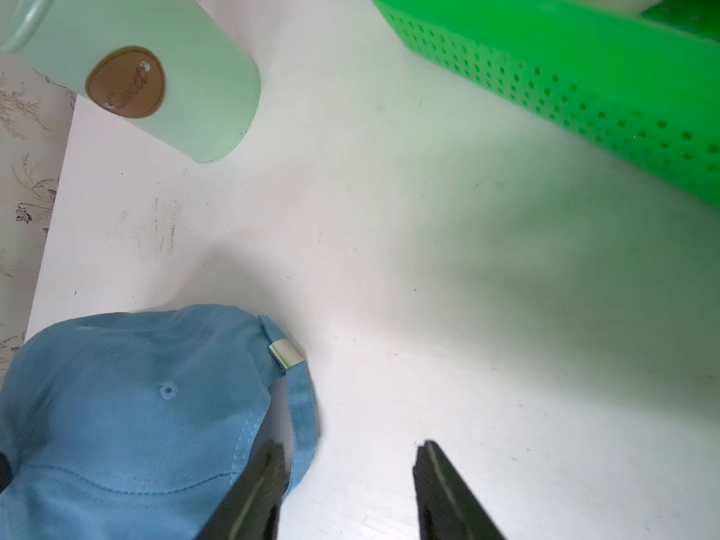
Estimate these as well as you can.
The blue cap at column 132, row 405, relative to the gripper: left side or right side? The blue cap at column 132, row 405? left.
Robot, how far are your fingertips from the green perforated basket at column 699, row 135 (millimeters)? 148 millimeters.
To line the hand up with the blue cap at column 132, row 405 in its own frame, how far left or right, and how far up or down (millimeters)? To line the gripper up with the blue cap at column 132, row 405 in its own frame, it should move 96 millimeters to the left and 23 millimeters down.
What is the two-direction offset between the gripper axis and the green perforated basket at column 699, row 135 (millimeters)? It's 114 millimeters to the right and 81 millimeters up.
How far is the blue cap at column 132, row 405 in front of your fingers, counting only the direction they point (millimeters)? I'd say 39 millimeters.
